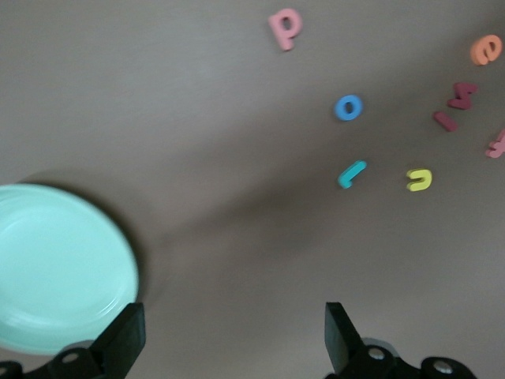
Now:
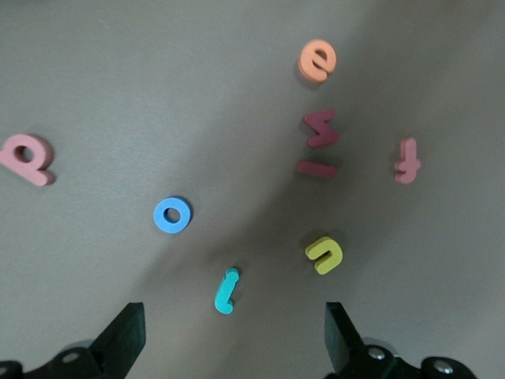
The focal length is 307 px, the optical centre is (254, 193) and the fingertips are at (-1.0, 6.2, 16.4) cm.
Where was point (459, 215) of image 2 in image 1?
out of view
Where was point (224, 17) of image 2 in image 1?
out of view
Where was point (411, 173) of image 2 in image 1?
[499, 152]
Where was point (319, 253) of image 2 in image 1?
[417, 175]
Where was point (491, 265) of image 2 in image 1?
out of view
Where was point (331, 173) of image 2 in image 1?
[454, 127]
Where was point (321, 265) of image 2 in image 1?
[413, 185]
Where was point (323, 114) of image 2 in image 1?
[470, 87]
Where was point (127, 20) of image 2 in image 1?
out of view
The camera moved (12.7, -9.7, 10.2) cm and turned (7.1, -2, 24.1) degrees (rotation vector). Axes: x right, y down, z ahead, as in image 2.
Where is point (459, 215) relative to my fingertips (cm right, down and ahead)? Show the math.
Same point in image 1: out of view, so can't triangulate
Depth ≈ 24.9 cm
Right of the camera ≈ 16.8 cm
Down from the camera ≈ 1.8 cm
From the fingertips = (right, down, depth) - fingertips = (16.8, 1.8, 24.9) - (-1.0, 6.2, 16.4) = (17.8, -4.4, 8.5) cm
Between the fingers? no
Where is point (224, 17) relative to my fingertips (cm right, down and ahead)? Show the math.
Same point in image 1: out of view, so can't triangulate
Depth ≈ 20.5 cm
Right of the camera = (x - centre x) · depth / focal length = (224 - 254) · 20.5 / 307 = -2.0 cm
Down from the camera = (y - centre y) · depth / focal length = (17 - 193) · 20.5 / 307 = -11.8 cm
From the fingertips = (right, down, depth) - fingertips = (-2.0, -11.8, 20.5) - (-1.0, 6.2, 16.4) = (-1.0, -18.0, 4.1) cm
Between the fingers? no
